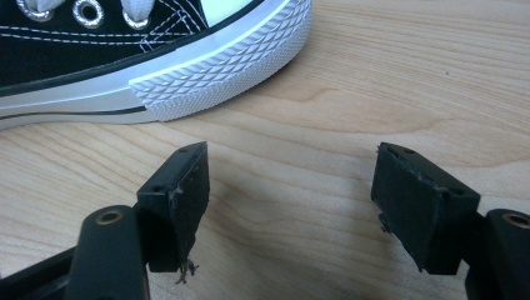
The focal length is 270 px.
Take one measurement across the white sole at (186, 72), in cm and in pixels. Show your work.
True size ≈ 13.3 cm
Endpoints: (55, 121), (309, 27)
Size in the image = sqrt((309 - 55)^2 + (121 - 27)^2) = 271 px
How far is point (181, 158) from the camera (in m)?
0.08
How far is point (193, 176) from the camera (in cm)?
8.0
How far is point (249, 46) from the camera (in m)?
0.11
